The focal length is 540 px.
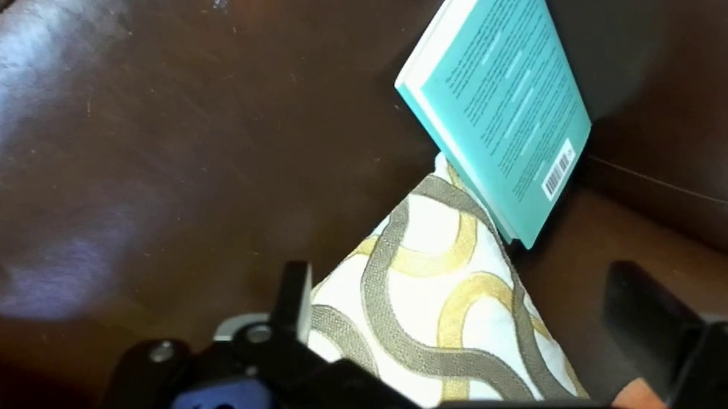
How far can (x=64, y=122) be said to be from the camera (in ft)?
1.05

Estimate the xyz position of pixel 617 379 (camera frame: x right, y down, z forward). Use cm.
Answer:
(25.8, 17.9, 55.4)

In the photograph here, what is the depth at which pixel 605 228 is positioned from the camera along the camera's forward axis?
2.191 feet

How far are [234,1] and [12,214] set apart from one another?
188 mm

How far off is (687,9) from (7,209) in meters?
0.45

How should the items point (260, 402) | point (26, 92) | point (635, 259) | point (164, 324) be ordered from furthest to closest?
point (635, 259), point (164, 324), point (26, 92), point (260, 402)

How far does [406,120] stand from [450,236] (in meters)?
0.10

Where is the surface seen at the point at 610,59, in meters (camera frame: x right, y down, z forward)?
(0.205, -0.121, 0.461)

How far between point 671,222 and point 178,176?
540mm

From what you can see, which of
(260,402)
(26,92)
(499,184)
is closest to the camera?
(260,402)

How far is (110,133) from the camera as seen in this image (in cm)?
33.3

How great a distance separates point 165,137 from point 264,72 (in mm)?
77

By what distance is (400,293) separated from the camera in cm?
39.2

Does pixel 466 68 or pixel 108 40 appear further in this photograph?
pixel 466 68

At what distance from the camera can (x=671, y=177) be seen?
0.55 m

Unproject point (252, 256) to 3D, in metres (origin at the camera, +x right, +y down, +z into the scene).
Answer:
(-0.085, 0.039, 0.409)

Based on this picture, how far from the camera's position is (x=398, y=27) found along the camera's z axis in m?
0.40

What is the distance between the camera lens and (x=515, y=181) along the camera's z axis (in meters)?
0.48

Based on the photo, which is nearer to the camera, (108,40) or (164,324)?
(108,40)

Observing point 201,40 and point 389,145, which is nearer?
point 201,40

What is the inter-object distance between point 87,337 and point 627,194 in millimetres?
576

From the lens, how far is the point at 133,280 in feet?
1.22

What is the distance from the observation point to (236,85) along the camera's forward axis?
35.5 centimetres
